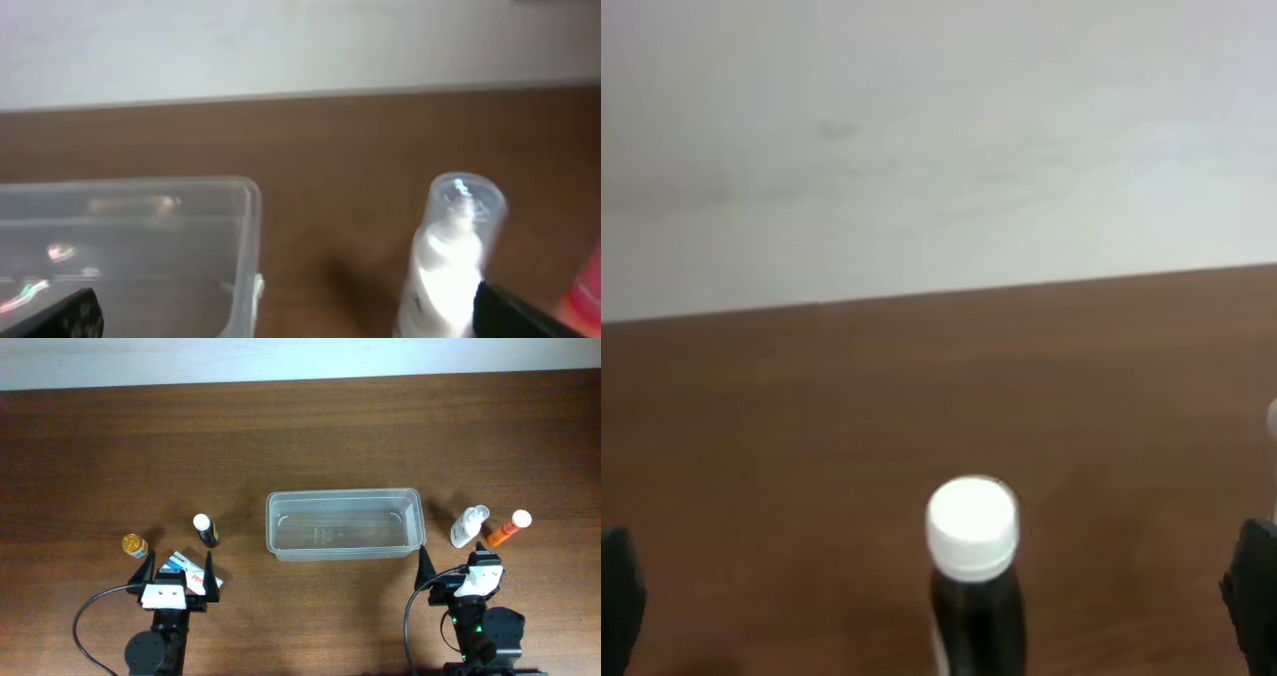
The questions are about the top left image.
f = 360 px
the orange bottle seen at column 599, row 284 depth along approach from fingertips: 0.063 meters
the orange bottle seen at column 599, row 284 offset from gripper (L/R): 0.156 meters to the right
